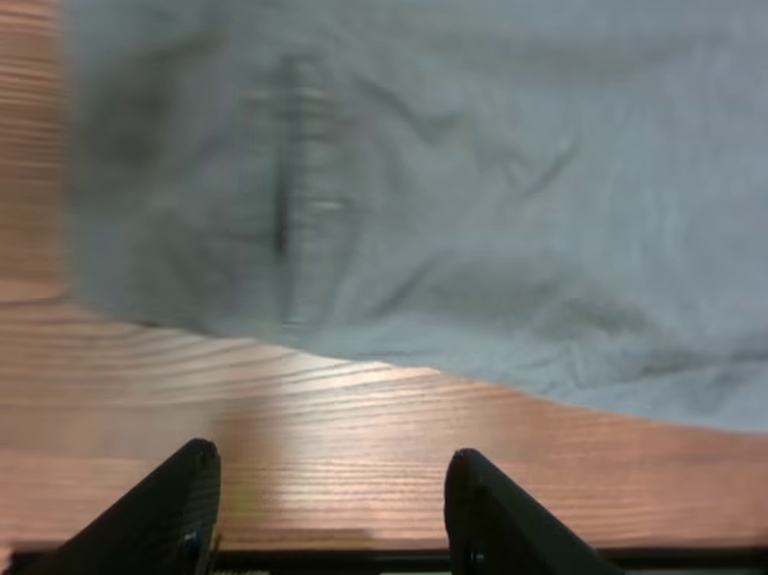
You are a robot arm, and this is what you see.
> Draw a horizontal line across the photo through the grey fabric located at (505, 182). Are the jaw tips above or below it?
below
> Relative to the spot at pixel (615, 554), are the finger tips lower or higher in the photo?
higher
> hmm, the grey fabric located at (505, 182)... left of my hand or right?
right
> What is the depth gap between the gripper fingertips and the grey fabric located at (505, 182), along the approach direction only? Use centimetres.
20.3
